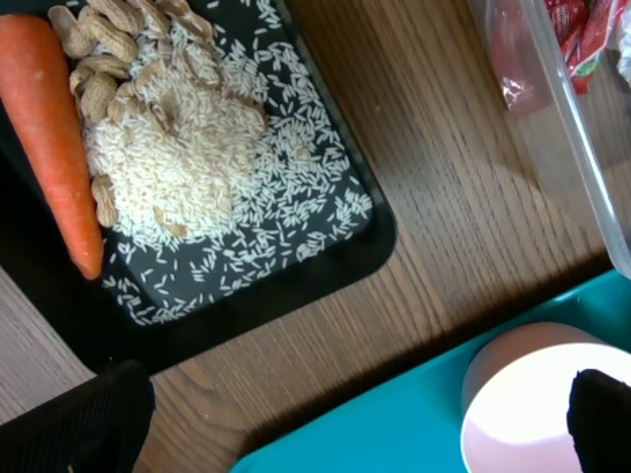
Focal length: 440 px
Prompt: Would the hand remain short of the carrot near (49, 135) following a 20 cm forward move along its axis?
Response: no

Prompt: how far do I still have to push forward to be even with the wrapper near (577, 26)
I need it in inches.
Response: ~6.3 in

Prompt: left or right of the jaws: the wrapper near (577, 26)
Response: right

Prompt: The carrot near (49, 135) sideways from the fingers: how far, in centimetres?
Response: left: 15.2 cm

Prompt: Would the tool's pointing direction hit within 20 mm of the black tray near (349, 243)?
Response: no

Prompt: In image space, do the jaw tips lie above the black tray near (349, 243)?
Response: no

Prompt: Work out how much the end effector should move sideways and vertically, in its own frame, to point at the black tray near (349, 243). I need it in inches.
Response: left: 0.3 in / down: 1.9 in

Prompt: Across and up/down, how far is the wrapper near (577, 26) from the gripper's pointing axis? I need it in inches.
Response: right: 4.1 in / up: 2.7 in

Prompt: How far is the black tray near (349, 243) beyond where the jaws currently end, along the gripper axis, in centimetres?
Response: ~15.8 cm

